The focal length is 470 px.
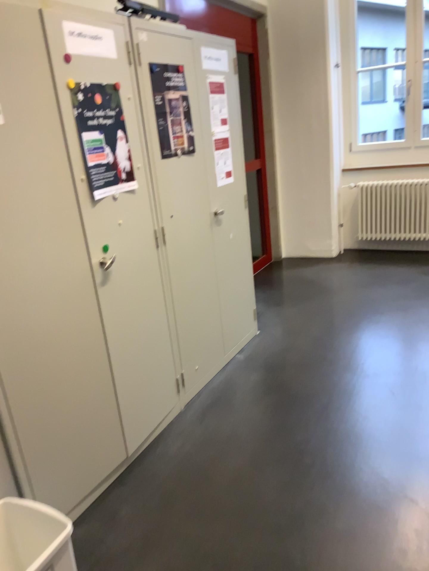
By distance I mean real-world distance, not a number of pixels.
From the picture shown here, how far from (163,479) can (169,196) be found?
4.30 ft

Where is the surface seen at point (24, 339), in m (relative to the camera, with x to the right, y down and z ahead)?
(-0.64, 0.20, 1.61)

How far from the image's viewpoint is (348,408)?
7.88ft

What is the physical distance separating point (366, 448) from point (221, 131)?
185 cm

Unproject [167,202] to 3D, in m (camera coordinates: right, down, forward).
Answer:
(-0.23, -0.38, 2.34)

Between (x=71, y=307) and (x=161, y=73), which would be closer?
(x=71, y=307)

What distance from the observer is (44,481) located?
1.74 m

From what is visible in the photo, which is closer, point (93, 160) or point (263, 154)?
point (93, 160)

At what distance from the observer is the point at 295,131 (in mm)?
4773

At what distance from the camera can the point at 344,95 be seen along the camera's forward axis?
464 cm

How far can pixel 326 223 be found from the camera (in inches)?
194

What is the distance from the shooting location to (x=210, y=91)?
262 centimetres

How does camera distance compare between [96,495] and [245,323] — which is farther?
[245,323]

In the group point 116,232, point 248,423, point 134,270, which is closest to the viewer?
point 116,232

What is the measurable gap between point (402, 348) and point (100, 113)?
2.19 m

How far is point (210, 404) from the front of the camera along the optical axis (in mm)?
2562

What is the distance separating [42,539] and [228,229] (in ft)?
6.16

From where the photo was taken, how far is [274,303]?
3920 millimetres

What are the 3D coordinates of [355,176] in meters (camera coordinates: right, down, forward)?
(1.46, -1.06, 4.90)

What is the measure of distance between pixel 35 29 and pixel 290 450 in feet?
6.34

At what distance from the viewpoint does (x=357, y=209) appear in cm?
485

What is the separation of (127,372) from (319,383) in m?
1.14

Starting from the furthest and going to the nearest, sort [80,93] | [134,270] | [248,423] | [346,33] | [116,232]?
[346,33], [248,423], [134,270], [116,232], [80,93]
